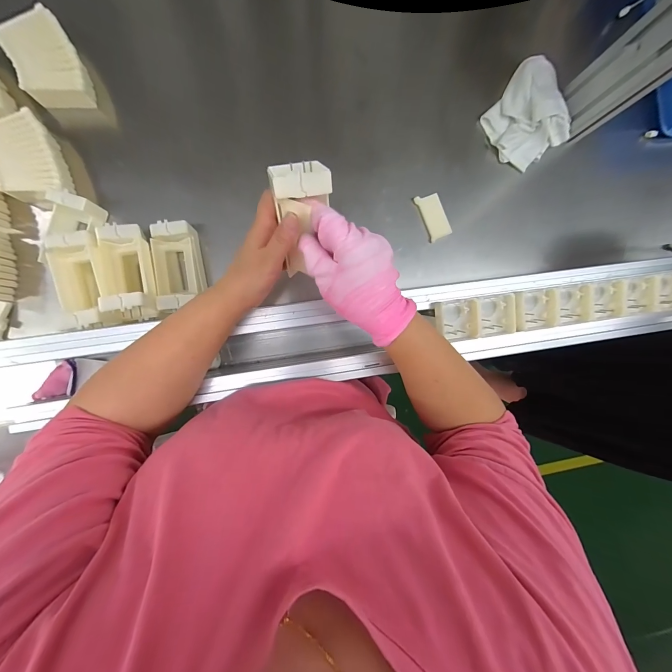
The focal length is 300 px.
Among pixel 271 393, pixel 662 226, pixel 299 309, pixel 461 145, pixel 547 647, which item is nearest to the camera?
pixel 547 647

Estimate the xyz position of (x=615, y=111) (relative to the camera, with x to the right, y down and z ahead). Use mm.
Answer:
(441, -354, 480)

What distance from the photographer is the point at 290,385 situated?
356mm

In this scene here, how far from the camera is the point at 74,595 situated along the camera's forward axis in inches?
6.07

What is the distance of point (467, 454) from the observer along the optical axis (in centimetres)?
27.7

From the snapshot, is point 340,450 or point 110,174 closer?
point 340,450

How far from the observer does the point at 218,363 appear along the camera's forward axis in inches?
17.88

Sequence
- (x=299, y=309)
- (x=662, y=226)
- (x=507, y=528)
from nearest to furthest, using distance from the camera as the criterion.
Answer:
1. (x=507, y=528)
2. (x=299, y=309)
3. (x=662, y=226)

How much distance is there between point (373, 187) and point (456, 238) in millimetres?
171

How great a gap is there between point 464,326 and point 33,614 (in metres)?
0.428

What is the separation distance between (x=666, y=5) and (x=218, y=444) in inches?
28.96

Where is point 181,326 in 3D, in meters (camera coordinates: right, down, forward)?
(-0.144, -0.009, 0.284)

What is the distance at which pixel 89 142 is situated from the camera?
0.460m

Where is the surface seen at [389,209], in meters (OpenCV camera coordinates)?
(0.091, -0.217, 0.521)

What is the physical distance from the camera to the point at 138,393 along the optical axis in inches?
10.81

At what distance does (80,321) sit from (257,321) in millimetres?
206

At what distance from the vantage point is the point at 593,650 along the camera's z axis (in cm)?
15.7

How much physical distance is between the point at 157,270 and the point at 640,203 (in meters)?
0.912

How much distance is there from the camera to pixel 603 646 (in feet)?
0.528

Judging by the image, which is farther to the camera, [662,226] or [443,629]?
[662,226]

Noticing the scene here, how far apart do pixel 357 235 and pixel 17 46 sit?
0.574m

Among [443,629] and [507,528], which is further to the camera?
[507,528]

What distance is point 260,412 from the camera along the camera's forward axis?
299 millimetres
